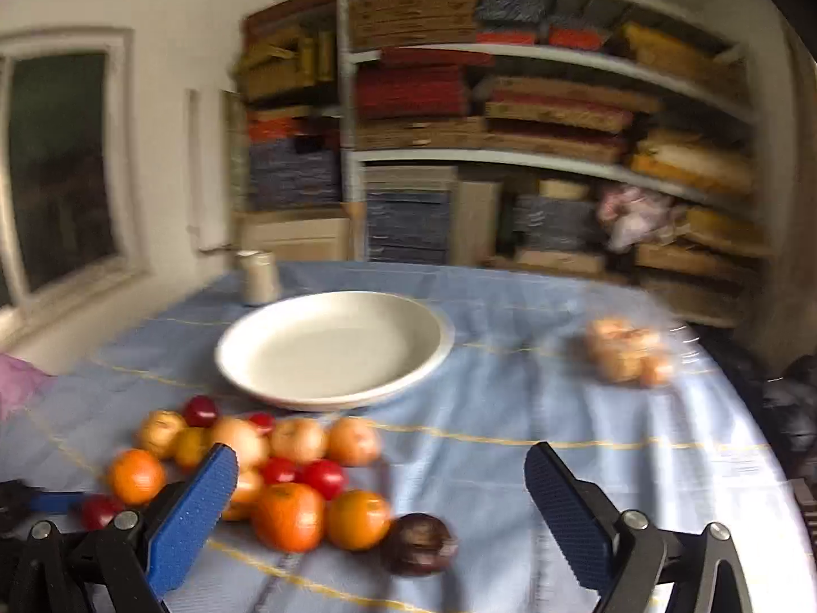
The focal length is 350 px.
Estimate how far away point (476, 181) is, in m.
1.27
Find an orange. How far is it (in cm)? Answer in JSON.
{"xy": [289, 512], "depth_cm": 18.4}
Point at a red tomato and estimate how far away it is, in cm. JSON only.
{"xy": [279, 471], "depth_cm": 22.4}
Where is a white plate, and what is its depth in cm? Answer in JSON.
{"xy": [352, 347], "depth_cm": 42.1}
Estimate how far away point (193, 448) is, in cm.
23.8
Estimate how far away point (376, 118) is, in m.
1.18
